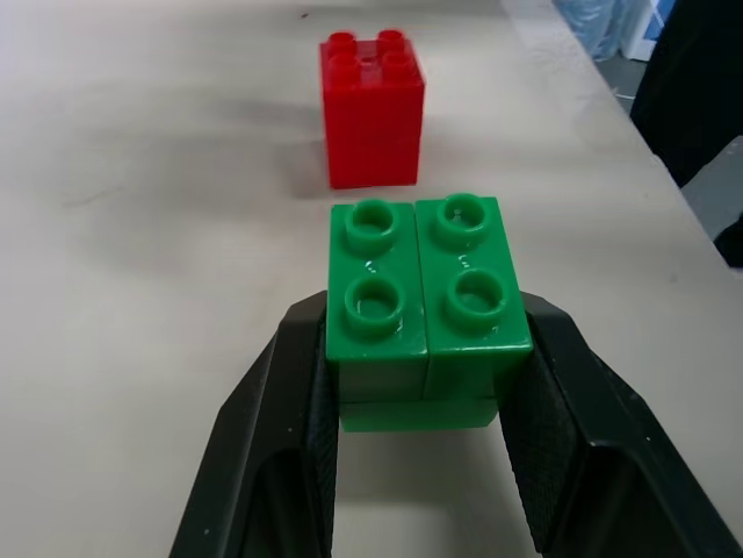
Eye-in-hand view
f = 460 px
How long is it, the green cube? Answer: approx. 0.047 metres
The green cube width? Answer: approx. 0.033 metres
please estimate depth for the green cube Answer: approx. 0.077 metres
